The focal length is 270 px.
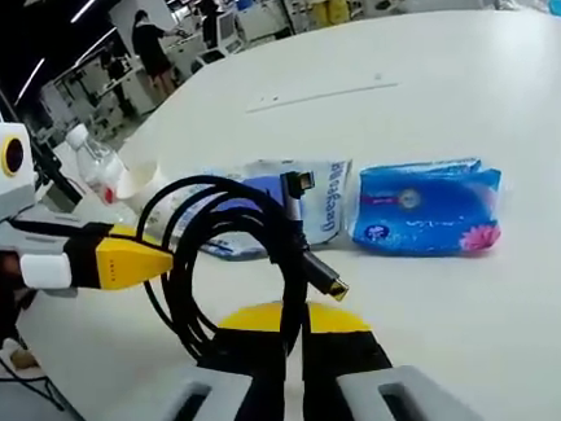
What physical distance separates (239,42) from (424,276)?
3.316m

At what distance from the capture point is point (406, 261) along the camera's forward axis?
209mm

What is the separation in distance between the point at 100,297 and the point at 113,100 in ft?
16.559

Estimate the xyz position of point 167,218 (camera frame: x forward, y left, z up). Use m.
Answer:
(0.325, 0.142, -0.012)

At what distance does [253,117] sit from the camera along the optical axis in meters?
0.488

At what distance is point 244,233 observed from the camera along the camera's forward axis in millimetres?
295

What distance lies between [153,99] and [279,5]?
7.768ft

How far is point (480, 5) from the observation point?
83.5cm

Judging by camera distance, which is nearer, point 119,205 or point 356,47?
point 119,205

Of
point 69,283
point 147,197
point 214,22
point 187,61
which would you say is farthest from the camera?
point 187,61

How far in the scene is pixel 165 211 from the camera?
12.58 inches

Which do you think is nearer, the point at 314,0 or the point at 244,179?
the point at 244,179

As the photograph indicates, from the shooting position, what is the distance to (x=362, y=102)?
0.393 metres

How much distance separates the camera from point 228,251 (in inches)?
11.05

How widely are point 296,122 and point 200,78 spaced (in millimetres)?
684

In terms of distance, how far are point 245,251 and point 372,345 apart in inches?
8.05

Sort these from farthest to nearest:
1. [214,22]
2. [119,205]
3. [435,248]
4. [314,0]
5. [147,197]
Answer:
[214,22] > [314,0] > [119,205] > [147,197] > [435,248]

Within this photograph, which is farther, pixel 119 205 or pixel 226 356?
pixel 119 205

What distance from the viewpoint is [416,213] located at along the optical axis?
222 mm

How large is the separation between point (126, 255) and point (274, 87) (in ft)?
1.713

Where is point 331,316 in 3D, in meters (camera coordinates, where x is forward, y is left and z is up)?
(0.098, -0.019, -0.041)

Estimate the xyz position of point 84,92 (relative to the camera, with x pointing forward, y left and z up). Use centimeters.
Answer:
(408.3, 398.8, 222.6)

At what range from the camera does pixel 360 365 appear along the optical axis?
6.9 centimetres
